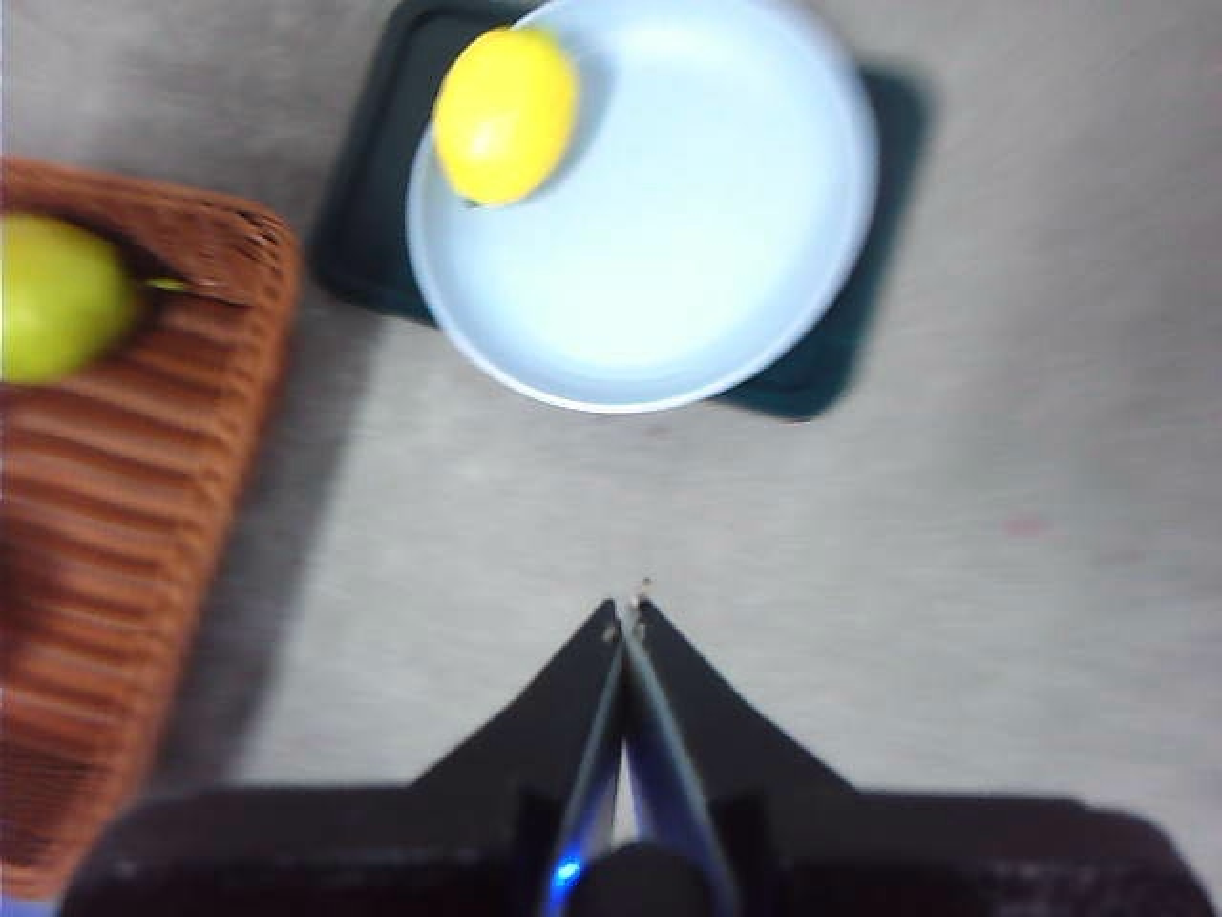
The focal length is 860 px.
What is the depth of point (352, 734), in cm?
38.9
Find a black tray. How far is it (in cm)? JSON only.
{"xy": [358, 247], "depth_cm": 42.1}
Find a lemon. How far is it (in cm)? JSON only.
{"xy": [506, 100], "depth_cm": 35.8}
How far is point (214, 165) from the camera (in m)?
0.445
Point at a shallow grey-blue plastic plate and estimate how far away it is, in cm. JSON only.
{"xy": [694, 234], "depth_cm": 39.0}
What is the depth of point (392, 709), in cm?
38.8
